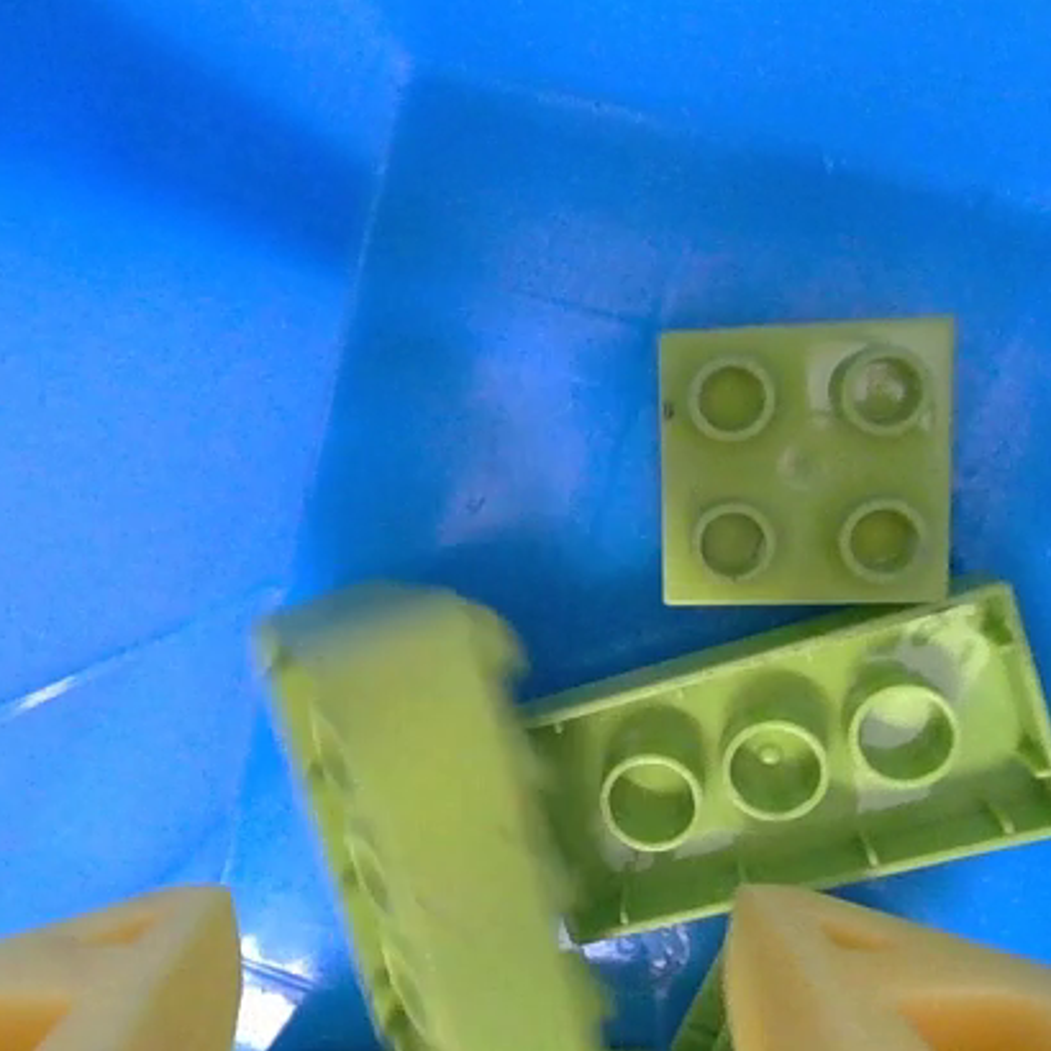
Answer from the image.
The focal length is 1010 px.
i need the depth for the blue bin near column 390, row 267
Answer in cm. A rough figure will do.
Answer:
13
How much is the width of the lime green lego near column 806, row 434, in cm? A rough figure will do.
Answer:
3
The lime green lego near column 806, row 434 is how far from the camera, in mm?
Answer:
111
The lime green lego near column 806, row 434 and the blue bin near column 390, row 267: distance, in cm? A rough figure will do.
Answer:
6
